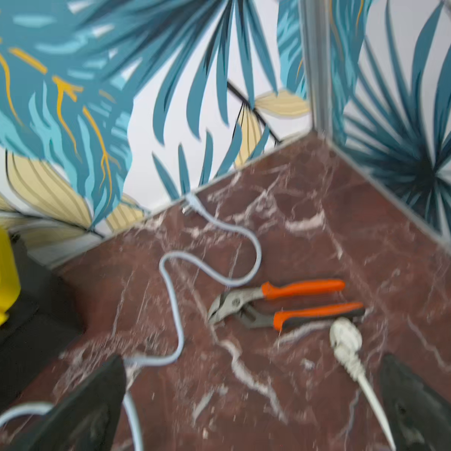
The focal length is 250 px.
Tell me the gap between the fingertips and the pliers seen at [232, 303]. The gap is 26.9 centimeters.
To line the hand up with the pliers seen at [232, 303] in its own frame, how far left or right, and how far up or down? You'd move 2.7 centimeters left and 16.7 centimeters down.
